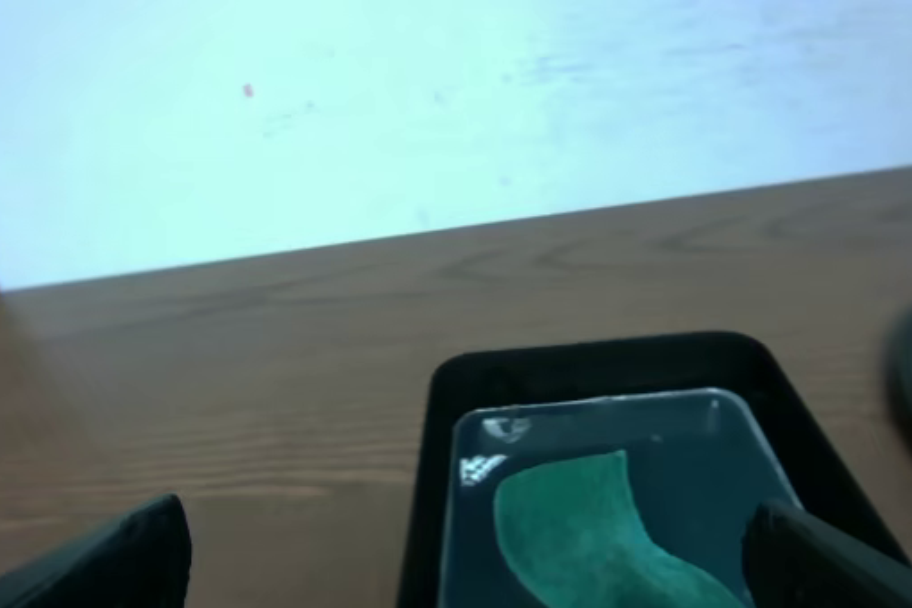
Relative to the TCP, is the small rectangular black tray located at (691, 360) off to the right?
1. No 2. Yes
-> 2.
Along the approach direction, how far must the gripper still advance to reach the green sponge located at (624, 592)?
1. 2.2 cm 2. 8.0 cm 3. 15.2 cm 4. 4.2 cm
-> 2.
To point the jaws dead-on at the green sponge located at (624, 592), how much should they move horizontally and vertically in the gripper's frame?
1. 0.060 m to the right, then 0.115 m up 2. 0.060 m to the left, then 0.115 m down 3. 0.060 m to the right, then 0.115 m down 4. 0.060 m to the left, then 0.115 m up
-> 3.
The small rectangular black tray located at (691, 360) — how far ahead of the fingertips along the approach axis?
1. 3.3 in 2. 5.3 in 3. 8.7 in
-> 3.
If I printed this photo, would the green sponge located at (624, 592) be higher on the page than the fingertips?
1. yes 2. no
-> 2.
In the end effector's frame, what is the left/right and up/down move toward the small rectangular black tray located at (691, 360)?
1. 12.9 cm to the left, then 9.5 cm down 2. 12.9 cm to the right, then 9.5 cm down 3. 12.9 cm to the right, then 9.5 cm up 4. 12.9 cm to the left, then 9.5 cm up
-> 2.
